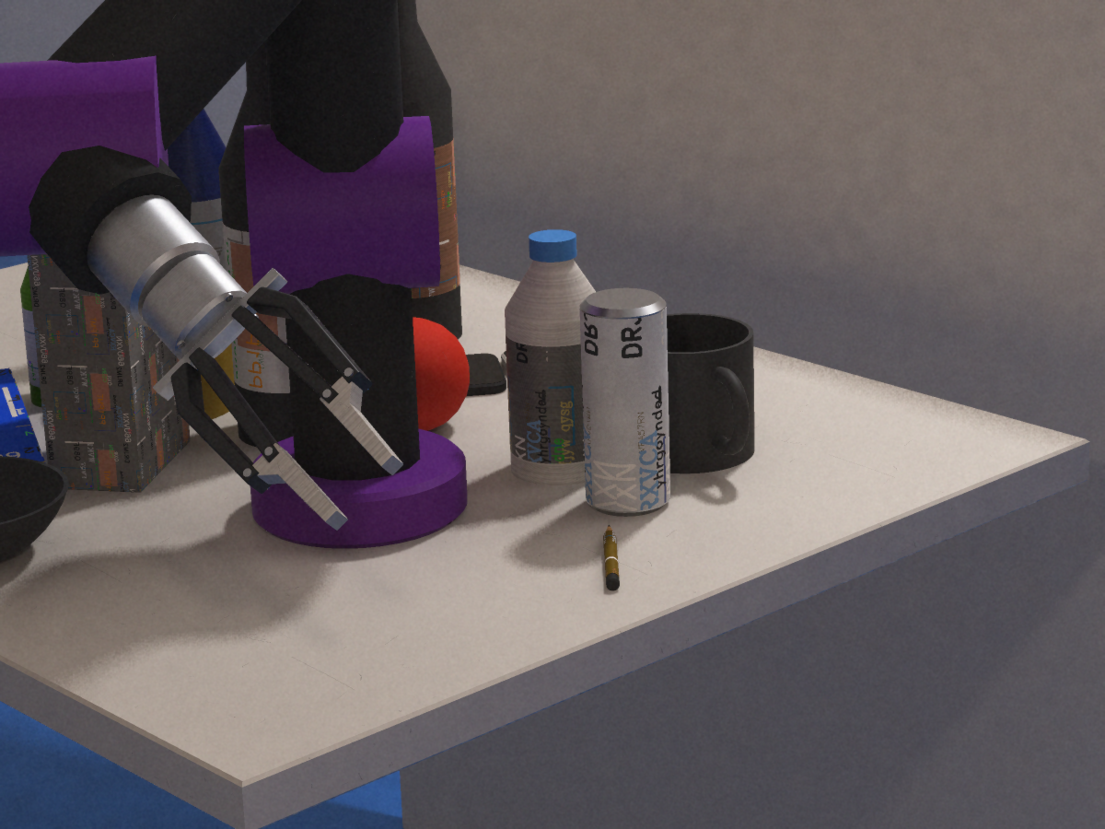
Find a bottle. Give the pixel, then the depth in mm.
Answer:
[547,364], 1758 mm

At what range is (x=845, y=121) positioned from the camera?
2110 millimetres

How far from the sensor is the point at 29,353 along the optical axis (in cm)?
196.1

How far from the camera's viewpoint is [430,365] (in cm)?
184.9

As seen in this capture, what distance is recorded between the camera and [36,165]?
4.767 ft

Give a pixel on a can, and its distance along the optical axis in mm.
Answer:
(625, 401), 1700 mm

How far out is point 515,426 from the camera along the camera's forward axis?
1.788m

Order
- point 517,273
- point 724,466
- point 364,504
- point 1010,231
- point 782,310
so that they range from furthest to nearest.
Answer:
point 517,273, point 782,310, point 1010,231, point 724,466, point 364,504

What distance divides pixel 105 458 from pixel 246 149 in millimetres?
258

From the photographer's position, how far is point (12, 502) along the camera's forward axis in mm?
1745

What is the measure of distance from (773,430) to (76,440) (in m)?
0.459

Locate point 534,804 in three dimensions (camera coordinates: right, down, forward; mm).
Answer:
(-17, 365, 2616)

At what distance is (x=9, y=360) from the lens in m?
2.074

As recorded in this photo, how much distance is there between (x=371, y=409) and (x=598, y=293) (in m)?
0.157

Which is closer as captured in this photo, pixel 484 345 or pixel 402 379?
pixel 402 379

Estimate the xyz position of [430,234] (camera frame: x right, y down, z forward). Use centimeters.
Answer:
(-7.2, -10.6, 164.9)

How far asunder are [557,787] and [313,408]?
96.2cm

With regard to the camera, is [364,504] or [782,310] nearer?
[364,504]

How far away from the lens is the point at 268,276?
142.3 cm
